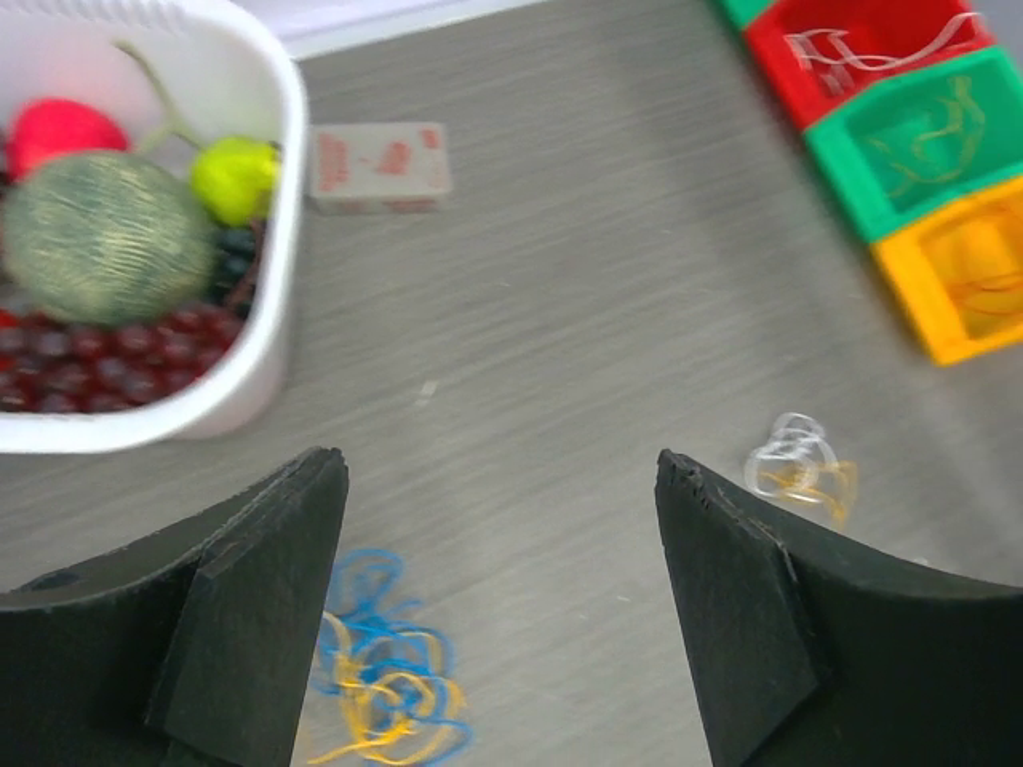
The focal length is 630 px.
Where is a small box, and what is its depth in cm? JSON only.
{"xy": [374, 166], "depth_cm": 50.2}
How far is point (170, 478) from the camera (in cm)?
44.3
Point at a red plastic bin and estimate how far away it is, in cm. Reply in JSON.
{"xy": [801, 40], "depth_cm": 59.9}
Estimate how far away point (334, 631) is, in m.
0.429
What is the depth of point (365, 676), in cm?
42.5
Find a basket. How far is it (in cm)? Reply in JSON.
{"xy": [232, 79], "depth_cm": 41.5}
